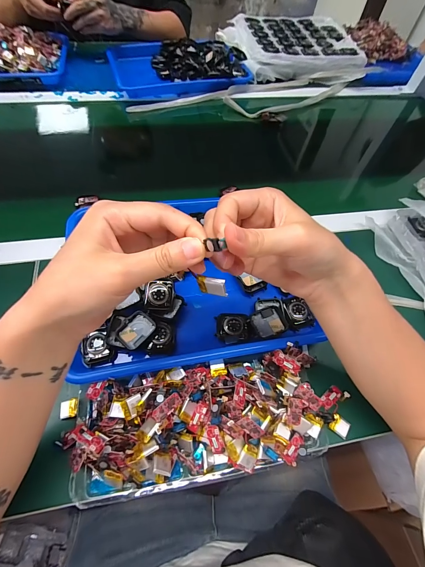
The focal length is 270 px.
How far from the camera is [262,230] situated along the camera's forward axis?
0.570 ft

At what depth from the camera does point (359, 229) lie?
46.6 centimetres

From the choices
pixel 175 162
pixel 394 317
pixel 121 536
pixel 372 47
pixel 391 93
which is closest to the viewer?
pixel 394 317

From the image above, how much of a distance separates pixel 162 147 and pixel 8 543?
205.5 cm

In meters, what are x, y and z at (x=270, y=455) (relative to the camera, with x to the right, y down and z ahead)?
(0.058, 0.172, 0.269)

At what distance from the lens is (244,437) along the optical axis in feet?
0.898

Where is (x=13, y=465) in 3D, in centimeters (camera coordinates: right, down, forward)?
(-15.5, 14.2, 21.0)

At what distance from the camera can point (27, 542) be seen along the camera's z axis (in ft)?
2.023

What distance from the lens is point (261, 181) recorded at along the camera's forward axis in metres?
2.107

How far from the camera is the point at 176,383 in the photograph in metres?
0.289

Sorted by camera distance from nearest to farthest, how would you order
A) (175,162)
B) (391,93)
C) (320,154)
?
1. (391,93)
2. (320,154)
3. (175,162)

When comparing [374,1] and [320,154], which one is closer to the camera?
[374,1]

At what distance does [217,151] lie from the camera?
2.048 metres

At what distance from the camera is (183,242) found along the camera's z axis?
16.5 cm

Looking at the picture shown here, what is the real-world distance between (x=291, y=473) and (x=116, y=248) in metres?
0.486

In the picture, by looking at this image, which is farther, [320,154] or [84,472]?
[320,154]

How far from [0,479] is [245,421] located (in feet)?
0.659

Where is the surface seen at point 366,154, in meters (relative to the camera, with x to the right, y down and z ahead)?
(0.501, -0.418, 0.873)

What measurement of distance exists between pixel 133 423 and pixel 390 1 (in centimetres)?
179.1

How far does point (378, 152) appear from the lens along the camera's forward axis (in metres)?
0.848

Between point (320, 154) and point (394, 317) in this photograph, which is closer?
point (394, 317)

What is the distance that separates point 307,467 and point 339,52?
0.952 metres

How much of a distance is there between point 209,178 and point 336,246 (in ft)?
6.925
